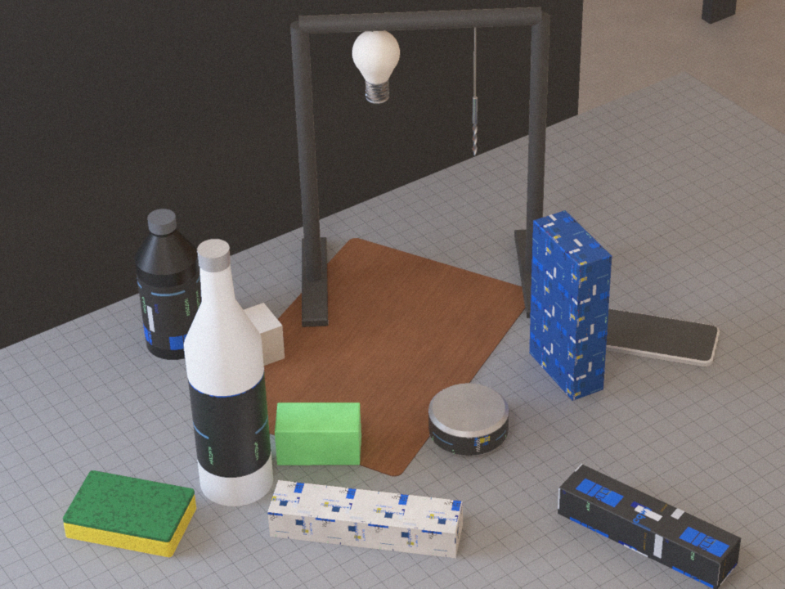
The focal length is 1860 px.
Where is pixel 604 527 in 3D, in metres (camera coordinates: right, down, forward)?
(0.212, 0.232, 1.852)

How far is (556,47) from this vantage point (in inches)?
107.61

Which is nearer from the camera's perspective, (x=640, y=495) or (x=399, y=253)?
(x=640, y=495)

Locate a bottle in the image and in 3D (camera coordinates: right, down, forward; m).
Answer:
(227, 388), at (-0.160, 0.092, 1.808)

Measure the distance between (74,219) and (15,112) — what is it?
0.191 metres

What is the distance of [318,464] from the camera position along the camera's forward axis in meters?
1.946

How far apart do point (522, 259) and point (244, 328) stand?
51.0cm

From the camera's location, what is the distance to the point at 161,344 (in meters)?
2.080

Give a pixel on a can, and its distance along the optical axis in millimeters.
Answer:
[468,420], 1946 millimeters

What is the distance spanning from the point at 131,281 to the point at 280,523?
724 mm

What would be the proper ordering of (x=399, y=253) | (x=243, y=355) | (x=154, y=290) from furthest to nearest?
(x=399, y=253)
(x=154, y=290)
(x=243, y=355)

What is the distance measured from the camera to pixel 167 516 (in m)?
1.856

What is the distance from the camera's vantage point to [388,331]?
2120 mm

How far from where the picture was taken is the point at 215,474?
1883mm

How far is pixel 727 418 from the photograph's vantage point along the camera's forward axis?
1994 millimetres

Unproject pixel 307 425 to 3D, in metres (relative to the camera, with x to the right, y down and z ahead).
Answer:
(-0.089, 0.136, 1.924)

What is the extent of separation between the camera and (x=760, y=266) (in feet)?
7.231

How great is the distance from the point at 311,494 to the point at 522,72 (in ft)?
3.412

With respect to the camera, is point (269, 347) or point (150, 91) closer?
point (269, 347)
